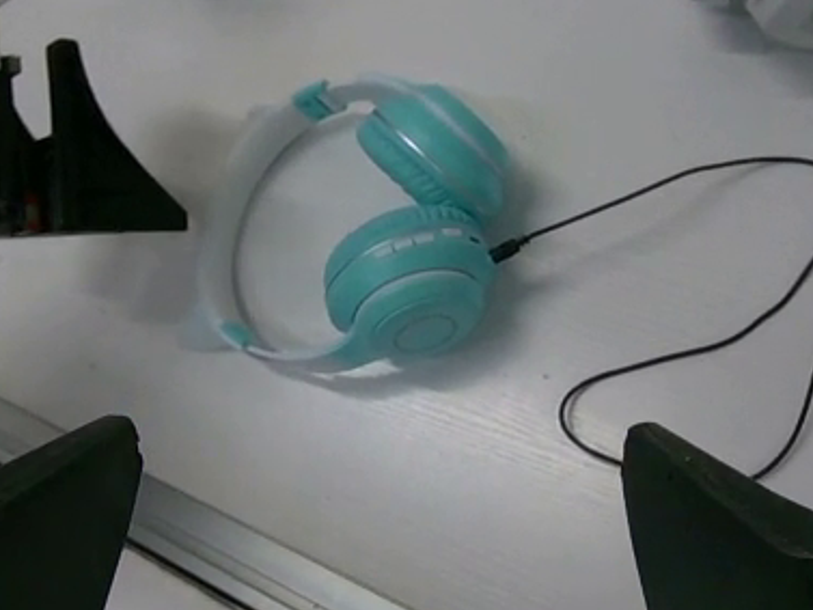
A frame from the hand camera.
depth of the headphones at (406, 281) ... 0.408 m
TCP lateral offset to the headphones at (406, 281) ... 0.003 m right
